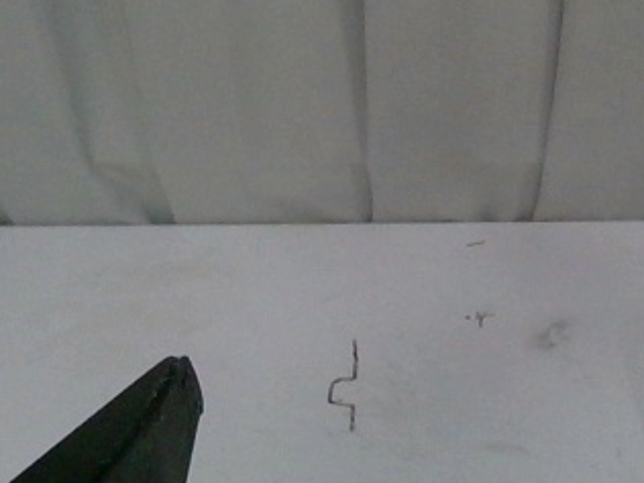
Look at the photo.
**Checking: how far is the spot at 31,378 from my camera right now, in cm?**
49.3cm.

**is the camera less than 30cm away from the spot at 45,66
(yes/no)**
No.

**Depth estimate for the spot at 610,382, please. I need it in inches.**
17.5in.

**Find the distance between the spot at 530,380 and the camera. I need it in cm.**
45.3cm.

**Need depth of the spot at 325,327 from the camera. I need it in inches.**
20.0in.

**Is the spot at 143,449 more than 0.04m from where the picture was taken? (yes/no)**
Yes.

